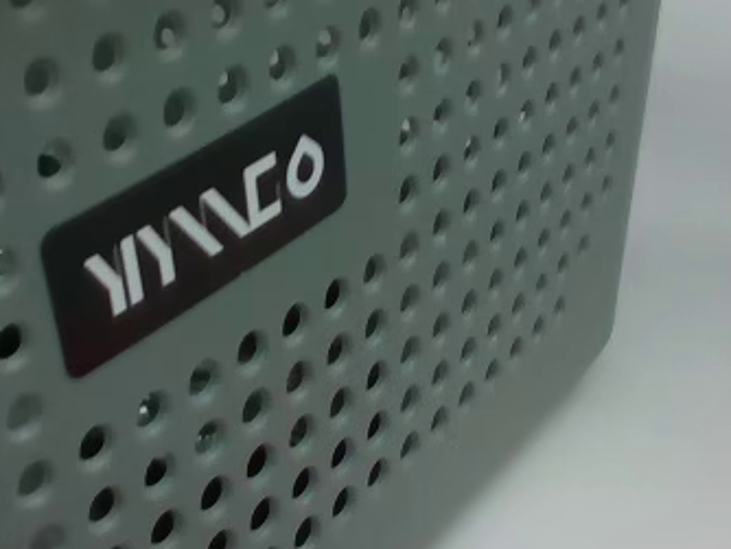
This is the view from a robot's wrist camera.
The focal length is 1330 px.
What is the depth value of pixel column 270, row 270?

around 192 mm

Looking at this photo, is pixel column 184, row 497 or pixel column 386, row 372 farther from where the picture was taken?

pixel column 386, row 372

Give the depth of pixel column 355, row 147 relative to the camera.

around 202 mm

Which object lies further away from the lens, pixel column 725, row 298 or pixel column 307, row 390?

pixel column 725, row 298

What is the depth value of pixel column 226, row 399?

around 192 mm

